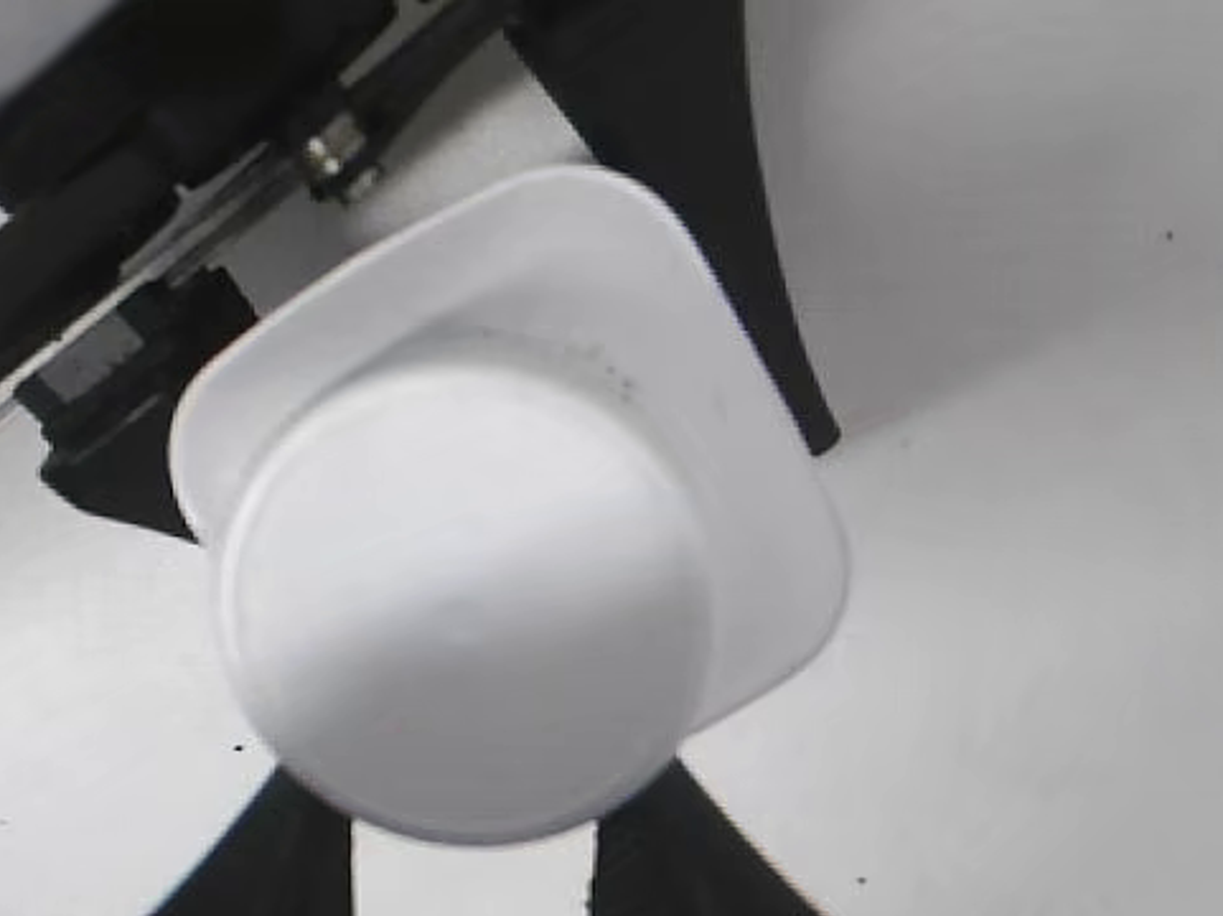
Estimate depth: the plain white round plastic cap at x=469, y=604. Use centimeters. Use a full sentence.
Seen from the camera, the plain white round plastic cap at x=469, y=604 lies at a depth of 9.5 centimeters.
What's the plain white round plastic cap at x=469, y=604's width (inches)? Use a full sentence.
The plain white round plastic cap at x=469, y=604 is roughly 1.5 inches across.
